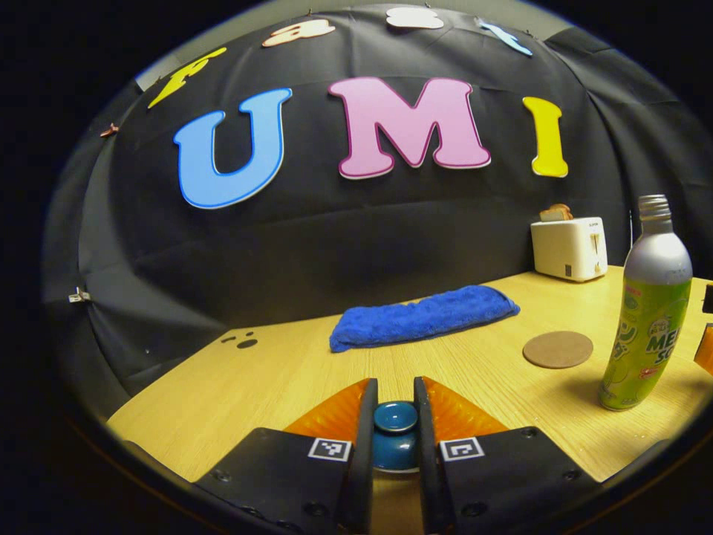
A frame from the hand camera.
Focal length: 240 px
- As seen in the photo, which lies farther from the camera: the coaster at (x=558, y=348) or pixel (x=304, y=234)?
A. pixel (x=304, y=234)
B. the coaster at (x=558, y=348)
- A
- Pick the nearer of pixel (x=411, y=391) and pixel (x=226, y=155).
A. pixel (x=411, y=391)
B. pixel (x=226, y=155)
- A
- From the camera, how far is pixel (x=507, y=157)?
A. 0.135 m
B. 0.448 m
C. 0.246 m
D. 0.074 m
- B
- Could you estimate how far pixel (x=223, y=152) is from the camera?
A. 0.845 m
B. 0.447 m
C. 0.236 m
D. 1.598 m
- B
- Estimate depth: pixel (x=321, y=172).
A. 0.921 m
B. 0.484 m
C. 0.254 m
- B
